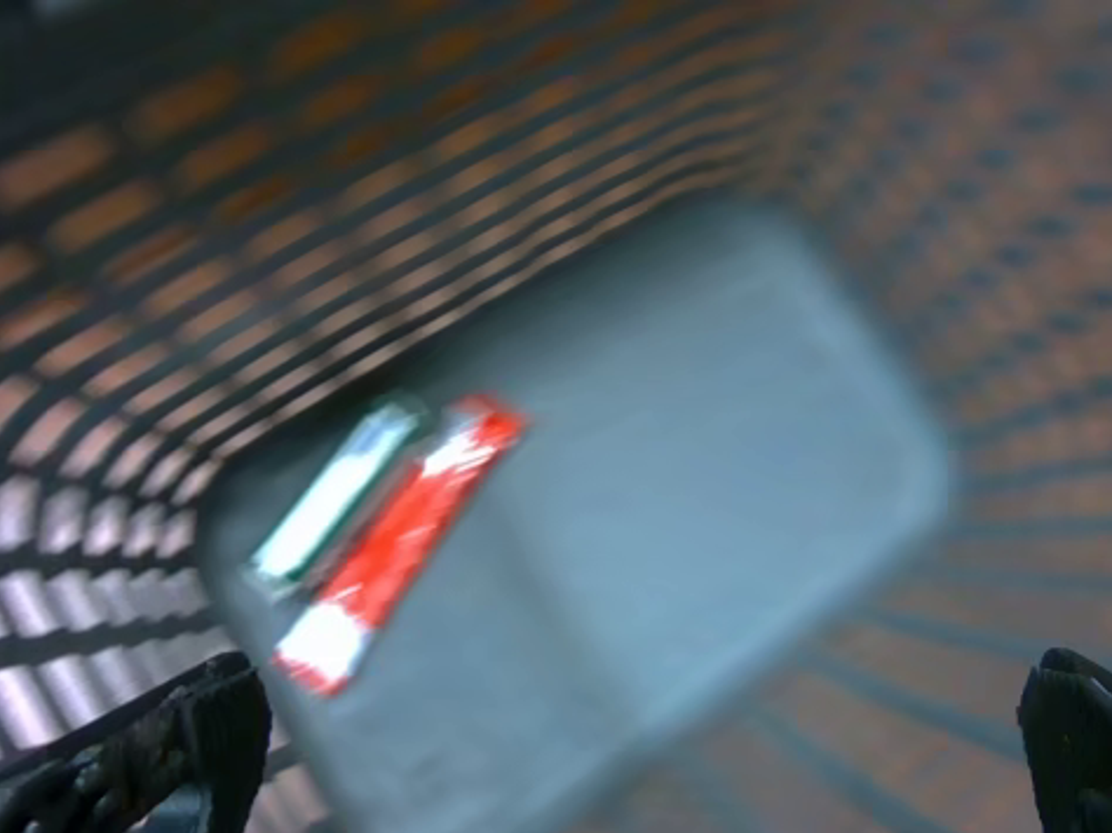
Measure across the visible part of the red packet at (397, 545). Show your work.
Real size ≈ 16.0 cm
Opposite edges: (299, 682), (498, 407)
Size in pixels = √((498 − 299)² + (682 − 407)²) = 339 px
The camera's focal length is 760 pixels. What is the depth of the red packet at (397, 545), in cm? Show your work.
Distance from the camera = focal length × real size ÷ size in pixels = 760 × 16.0 ÷ 339 = 35.9 cm
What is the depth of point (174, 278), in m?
0.244
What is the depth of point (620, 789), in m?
0.365
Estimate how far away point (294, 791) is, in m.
0.334
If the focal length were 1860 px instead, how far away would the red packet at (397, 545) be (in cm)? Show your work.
Distance from the camera = focal length × real size ÷ size in pixels = 1860 × 16.0 ÷ 339 = 87.8 cm
